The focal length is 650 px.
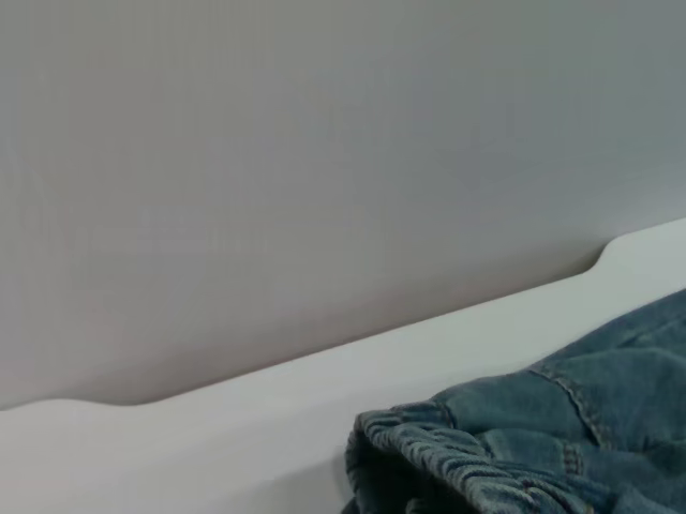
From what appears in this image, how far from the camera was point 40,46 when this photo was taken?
25.2cm

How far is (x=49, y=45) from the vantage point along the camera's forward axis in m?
0.254

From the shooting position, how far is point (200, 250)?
0.338m

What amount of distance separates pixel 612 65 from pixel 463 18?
115 mm

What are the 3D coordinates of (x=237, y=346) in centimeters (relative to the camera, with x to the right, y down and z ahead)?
(-5.9, 5.2, 38.9)

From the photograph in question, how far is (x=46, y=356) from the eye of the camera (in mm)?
337

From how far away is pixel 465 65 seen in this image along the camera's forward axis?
0.340 metres

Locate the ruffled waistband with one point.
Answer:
[450,454]

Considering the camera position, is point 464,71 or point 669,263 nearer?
point 464,71

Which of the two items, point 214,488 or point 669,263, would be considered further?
point 669,263

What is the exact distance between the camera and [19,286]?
307mm

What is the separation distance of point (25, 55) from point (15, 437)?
0.202 meters

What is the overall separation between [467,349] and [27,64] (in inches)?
11.10

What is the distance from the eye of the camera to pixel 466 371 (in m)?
0.389

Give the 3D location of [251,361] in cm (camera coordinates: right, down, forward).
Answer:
(-5.2, 6.3, 40.1)

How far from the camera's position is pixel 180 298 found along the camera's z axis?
0.351m

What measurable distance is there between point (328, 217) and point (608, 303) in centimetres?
21.0
